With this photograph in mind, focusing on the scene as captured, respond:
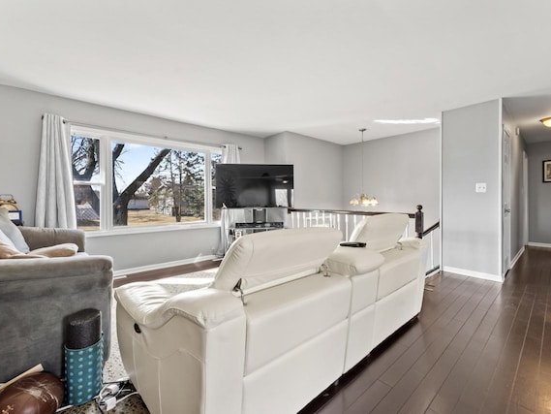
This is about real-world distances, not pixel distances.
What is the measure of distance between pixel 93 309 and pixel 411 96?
3.96 metres

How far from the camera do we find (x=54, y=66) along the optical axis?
9.32 feet

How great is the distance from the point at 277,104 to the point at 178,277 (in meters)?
2.80

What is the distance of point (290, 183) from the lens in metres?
5.24

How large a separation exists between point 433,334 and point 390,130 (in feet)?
13.9

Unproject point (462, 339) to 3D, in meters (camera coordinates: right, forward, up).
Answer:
(1.43, 2.05, -1.01)

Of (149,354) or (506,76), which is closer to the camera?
(149,354)

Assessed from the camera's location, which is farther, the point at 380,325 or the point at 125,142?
the point at 125,142

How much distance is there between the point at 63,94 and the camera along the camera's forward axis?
11.8 feet

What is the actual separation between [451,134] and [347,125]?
5.64ft

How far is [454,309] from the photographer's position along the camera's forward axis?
2615mm

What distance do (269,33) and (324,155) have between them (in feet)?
14.1

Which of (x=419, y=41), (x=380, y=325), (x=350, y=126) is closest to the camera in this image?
(x=380, y=325)

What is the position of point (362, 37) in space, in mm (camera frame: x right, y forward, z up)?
(725, 2254, 1401)

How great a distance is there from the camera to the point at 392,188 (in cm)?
597

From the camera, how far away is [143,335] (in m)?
1.29

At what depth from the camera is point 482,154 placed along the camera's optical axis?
363 cm

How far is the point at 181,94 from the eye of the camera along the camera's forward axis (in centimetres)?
352

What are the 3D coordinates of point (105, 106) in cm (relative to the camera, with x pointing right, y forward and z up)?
(-240, 401, 142)

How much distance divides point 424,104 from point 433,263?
2.93 m

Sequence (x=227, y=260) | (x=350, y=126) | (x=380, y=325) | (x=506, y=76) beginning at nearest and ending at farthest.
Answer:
1. (x=227, y=260)
2. (x=380, y=325)
3. (x=506, y=76)
4. (x=350, y=126)

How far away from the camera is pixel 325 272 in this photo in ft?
5.15

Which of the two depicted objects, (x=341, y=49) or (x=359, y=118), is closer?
(x=341, y=49)
